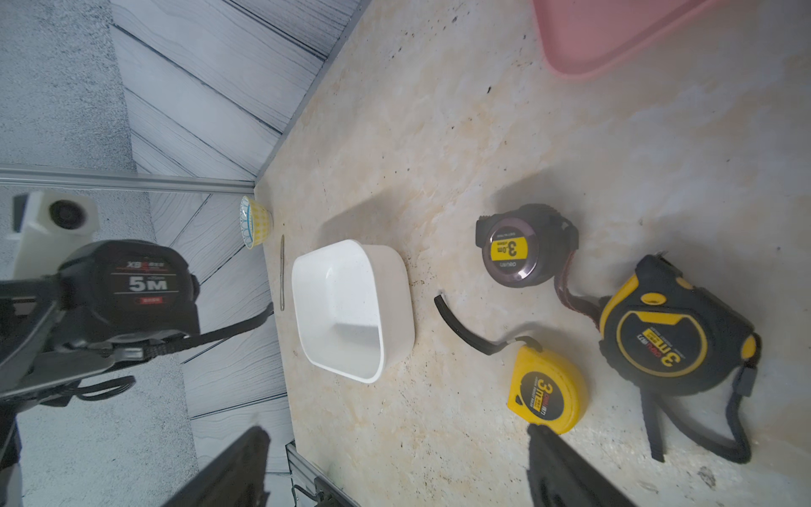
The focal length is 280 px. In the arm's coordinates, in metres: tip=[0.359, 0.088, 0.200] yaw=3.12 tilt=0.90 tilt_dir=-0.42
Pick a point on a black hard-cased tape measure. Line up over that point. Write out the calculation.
Black hard-cased tape measure: pixel (127, 286)
Spot straight below the gripper: (586, 317)
Error right in the image ≈ -0.178 m
Error up in the image ≈ 0.026 m
Image right, in the arm's axes = (cos(yaw), sin(yaw)) = (cos(3.12), sin(3.12)) = (-1.000, 0.022)
Image up, in the arm's axes = (-sin(yaw), cos(yaw)) = (-0.022, -1.000)
Move = error right × image right + error up × image up = -0.178 × (-1.000, 0.022) + 0.026 × (-0.022, -1.000) = (0.177, -0.030) m
Target = tip + move = (0.359, 0.088) + (0.177, -0.030) = (0.536, 0.058) m
Distance to move = √(0.177² + (-0.030)²) = 0.180 m
Lined up already (within 0.02 m)? 0.180 ≥ 0.02, so no
